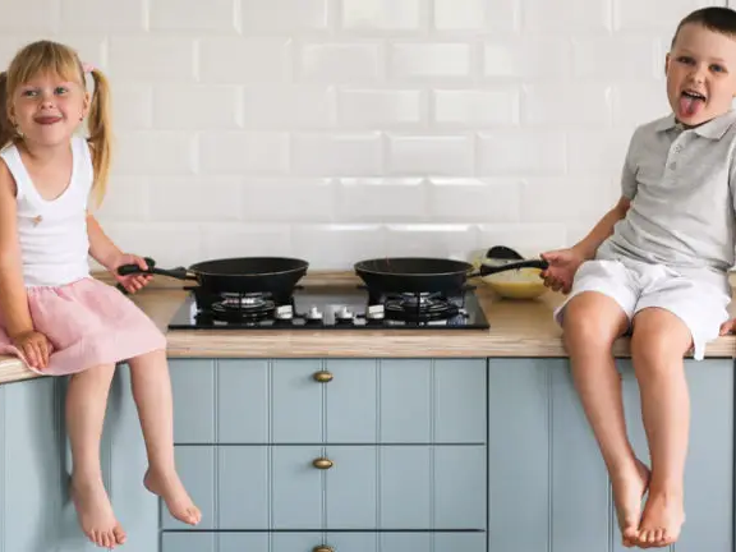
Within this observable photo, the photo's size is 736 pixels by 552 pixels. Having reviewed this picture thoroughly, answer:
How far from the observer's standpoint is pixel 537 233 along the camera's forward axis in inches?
121

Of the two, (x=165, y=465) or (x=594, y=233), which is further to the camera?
(x=594, y=233)

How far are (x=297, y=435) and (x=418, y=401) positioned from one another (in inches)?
10.2

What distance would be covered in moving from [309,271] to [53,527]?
1.01m

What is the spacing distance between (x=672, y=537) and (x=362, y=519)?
0.64 metres

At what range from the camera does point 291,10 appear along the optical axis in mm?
2985

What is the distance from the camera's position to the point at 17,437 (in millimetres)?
2191

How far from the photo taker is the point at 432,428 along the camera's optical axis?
2.46 m

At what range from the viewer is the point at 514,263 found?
2.63 meters

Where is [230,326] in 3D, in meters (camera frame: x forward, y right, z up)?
(2.47, -0.28, -0.10)

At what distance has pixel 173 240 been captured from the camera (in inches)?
120

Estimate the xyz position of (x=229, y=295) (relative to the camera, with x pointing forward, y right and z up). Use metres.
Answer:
(2.61, -0.30, -0.04)

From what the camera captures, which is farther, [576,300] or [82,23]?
[82,23]

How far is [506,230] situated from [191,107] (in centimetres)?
85

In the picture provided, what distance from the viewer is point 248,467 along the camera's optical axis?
2485mm

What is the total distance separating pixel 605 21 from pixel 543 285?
0.71 metres

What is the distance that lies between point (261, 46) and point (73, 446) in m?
1.19

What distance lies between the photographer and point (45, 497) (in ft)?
7.44

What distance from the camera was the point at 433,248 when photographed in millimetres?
3064

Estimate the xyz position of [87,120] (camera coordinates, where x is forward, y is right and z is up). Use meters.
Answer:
(2.54, -0.59, 0.33)
